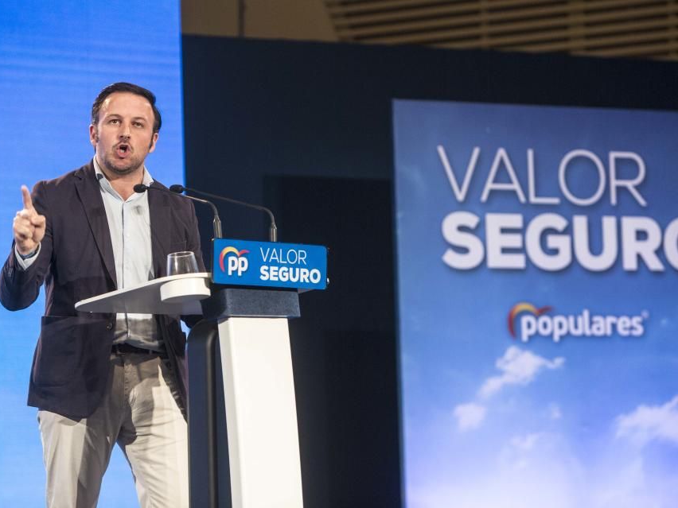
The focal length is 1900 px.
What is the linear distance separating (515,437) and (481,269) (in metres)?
0.95

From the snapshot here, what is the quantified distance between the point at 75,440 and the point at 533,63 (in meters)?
6.10

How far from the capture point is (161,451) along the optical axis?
5.54 meters

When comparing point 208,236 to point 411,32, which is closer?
point 208,236

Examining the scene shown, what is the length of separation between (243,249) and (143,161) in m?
1.90

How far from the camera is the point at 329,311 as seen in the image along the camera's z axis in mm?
10156

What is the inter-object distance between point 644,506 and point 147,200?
5123mm

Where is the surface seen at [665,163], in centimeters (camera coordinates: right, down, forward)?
(189, -52, 1102)

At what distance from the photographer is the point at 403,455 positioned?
991 centimetres

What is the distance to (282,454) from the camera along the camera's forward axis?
4414 mm

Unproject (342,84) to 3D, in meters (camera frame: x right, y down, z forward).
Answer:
(0.02, -0.94, 10.53)

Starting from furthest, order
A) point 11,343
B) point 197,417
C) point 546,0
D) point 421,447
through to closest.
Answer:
point 546,0
point 421,447
point 11,343
point 197,417

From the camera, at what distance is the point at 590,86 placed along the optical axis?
36.5 feet

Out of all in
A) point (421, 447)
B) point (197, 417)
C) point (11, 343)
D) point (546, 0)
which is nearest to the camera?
point (197, 417)

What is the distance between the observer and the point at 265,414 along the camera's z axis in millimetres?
4394

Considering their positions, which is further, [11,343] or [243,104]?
[243,104]

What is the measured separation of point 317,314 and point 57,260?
448cm

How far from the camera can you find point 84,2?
8781 millimetres

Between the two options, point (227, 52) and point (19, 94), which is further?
point (227, 52)

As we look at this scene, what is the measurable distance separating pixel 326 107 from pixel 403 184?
0.60 m

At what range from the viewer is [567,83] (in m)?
11.1

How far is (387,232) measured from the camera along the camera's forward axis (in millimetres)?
10445

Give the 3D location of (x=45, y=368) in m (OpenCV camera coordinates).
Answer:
(-0.85, 0.33, 5.53)
